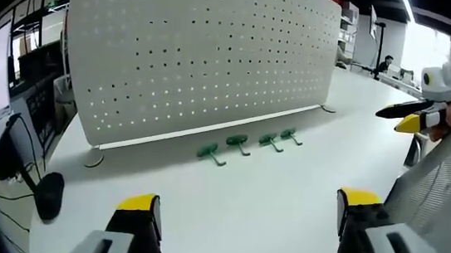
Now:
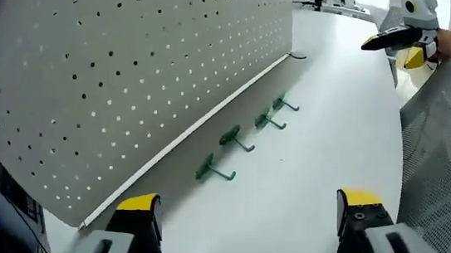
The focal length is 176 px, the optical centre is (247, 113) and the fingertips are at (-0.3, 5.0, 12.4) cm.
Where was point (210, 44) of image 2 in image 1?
[249, 72]
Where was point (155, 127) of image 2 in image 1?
[176, 113]
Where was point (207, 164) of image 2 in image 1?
[210, 150]
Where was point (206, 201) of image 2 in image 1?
[195, 171]
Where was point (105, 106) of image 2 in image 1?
[148, 81]
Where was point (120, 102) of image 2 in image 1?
[159, 84]
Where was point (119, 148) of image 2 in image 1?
[145, 112]
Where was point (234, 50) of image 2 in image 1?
[268, 83]
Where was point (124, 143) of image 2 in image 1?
[150, 112]
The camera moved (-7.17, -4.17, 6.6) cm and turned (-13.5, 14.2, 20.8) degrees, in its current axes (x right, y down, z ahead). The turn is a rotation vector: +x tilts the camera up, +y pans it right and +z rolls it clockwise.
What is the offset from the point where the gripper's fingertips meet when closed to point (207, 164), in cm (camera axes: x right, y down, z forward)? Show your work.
Match in image 1: (210, 150)
Lens distortion: small
Without the rotation = (210, 150) rotated by (13.5, -14.2, -20.8) degrees = (173, 129)
Disparity in y = 129 − 164 = -35 px
Pixels from centre = 129 − 113 = 16 px
Depth = (focal length × move down − pixels from centre × move ahead) ÷ disparity = (176 × (-4.17) − 16 × 6.6) ÷ (-35) = (-733.92 − 105.6) ÷ (-35) = -839.52 ÷ (-35) = 24.0 cm
Right of the camera ≈ -5.7 cm
Down from the camera ≈ 7.2 cm
Offset = (right, down, depth) − fingertips = (-5.7, 7.2, 24.0) − (-0.3, 5.0, 12.4) = (-5.4, 2.2, 11.6) cm
Between the fingers? no
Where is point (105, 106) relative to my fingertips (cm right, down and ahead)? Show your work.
Match in image 1: (148, 81)
Lens distortion: too large to triangulate
Depth by eye ≈ 16.0 cm
Right of the camera ≈ -17.1 cm
Down from the camera ≈ -0.9 cm
Offset = (right, down, depth) − fingertips = (-17.1, -0.9, 16.0) − (-0.3, 5.0, 12.4) = (-16.8, -5.9, 3.6) cm
Between the fingers? no
